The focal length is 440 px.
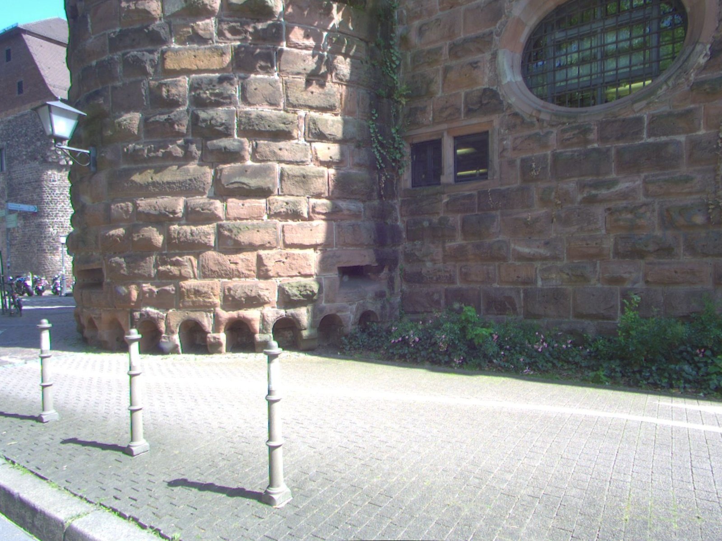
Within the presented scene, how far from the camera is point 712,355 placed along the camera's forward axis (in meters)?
4.75

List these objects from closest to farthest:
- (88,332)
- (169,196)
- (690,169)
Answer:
(690,169)
(169,196)
(88,332)

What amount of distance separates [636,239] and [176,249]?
6744 mm

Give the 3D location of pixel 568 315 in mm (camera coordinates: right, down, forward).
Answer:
(3142, 660, 6487)

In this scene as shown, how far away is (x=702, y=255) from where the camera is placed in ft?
18.1

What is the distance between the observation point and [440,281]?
25.0ft

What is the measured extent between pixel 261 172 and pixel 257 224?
0.76 m

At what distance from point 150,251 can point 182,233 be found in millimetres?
653

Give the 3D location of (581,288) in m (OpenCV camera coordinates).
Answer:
(3.28, 0.25, 6.37)

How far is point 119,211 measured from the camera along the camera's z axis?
7.25 metres

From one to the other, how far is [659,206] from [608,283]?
119 centimetres

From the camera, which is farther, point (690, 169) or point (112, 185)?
point (112, 185)

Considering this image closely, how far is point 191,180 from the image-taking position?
690 centimetres

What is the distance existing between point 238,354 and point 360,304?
2089 mm

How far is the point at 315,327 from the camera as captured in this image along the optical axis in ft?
23.4

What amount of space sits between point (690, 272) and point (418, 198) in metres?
4.22

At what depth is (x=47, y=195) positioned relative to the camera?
3685 cm

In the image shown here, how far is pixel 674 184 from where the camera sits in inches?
223

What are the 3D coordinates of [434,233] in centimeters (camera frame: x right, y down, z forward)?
(129, -63, 766)

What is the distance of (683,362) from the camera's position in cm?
492

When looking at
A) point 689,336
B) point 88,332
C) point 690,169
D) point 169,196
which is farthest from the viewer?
point 88,332

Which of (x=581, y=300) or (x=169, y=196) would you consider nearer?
(x=581, y=300)

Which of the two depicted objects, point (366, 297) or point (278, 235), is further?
point (366, 297)
